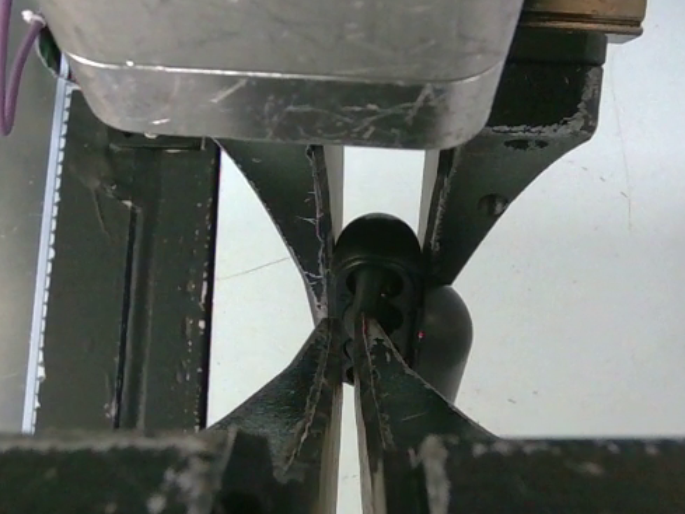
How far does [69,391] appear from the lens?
43.7 centimetres

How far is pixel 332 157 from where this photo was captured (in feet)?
0.49

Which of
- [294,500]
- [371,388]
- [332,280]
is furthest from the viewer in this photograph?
[332,280]

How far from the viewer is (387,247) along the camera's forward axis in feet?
0.51

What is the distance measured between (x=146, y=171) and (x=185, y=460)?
458 mm

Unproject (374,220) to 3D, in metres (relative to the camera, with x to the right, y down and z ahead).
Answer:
(0.009, -0.010, 0.162)

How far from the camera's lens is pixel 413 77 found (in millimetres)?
53

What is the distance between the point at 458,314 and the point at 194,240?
13.10 inches

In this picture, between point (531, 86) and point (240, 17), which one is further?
point (531, 86)

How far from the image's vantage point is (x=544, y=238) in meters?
0.45

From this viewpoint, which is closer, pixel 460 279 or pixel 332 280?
pixel 332 280

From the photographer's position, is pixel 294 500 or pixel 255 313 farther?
pixel 255 313

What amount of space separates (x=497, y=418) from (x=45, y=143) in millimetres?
399

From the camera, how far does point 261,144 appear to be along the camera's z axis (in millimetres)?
124

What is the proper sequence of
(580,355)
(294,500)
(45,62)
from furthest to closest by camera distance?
(45,62)
(580,355)
(294,500)

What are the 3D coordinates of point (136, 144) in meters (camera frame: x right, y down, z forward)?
(-0.158, -0.086, 0.462)

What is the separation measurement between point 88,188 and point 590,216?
37.9cm

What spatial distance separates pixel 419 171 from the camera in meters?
0.46

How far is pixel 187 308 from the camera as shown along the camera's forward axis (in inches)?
17.53

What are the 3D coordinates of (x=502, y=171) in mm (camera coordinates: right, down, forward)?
(33, -18, 125)

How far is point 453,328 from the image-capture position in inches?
5.96

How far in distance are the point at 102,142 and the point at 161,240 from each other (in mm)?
91

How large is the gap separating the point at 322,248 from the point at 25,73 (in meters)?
0.43
